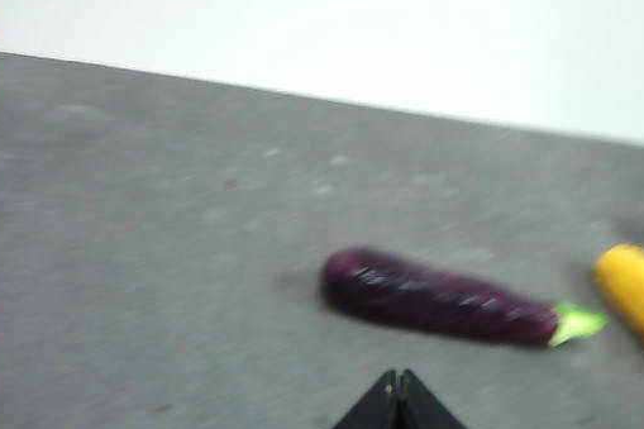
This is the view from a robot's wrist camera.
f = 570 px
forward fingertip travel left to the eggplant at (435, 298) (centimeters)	20.1
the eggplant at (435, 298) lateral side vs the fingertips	right
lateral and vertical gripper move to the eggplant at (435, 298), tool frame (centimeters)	2.3 right, then 6.2 down
